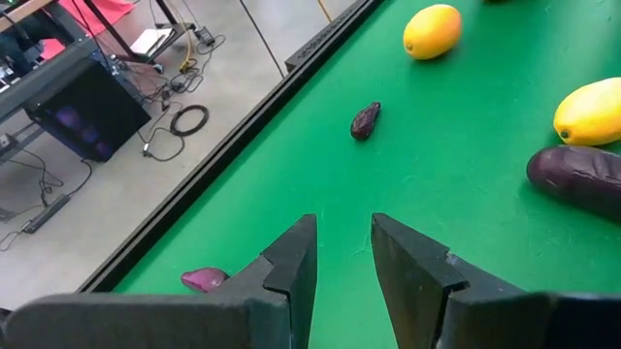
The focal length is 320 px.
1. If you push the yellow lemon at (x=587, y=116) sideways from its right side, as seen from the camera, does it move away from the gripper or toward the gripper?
toward the gripper
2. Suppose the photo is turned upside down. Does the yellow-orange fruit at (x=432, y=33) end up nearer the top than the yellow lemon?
no
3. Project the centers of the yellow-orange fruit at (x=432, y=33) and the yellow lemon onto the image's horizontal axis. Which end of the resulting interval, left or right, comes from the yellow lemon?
right
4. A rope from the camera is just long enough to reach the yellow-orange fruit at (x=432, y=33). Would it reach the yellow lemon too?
yes
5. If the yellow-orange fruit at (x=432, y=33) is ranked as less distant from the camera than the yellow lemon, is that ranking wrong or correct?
wrong
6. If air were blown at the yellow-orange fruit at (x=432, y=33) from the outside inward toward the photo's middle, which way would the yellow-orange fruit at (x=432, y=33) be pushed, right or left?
left
